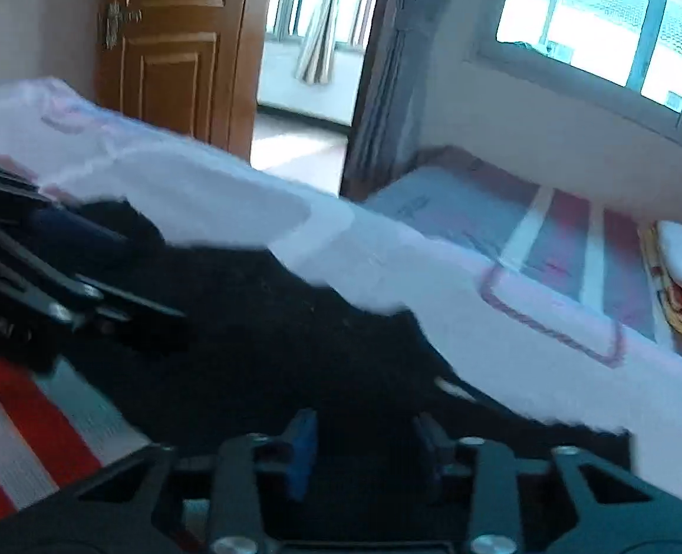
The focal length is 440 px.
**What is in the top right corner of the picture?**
A window

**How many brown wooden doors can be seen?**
There is one brown wooden door.

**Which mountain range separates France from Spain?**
The Pyrenees separate France from Spain.

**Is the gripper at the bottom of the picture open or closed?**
The gripper is open.

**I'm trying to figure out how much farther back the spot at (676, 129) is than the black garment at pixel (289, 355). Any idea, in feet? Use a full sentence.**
How much farther the spot at (676, 129) is than the black garment at pixel (289, 355) from the camera: 3.3ft.

